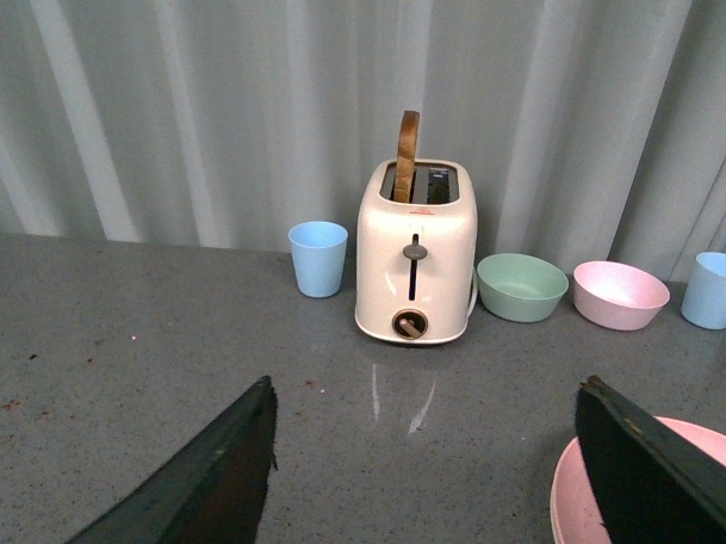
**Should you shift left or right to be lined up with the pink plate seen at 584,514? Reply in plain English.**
The pink plate seen at 584,514 is positioned to the gripper's right.

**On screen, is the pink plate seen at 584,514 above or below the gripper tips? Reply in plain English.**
The pink plate seen at 584,514 appears below the gripper tips in the image.

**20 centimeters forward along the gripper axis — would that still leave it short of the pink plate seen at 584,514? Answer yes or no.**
no

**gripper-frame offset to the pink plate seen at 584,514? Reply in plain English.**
Using the gripper's own axes, the move from the fingertips to the pink plate seen at 584,514 is 15.1 centimeters to the right, 26.6 centimeters down and 15.6 centimeters forward.

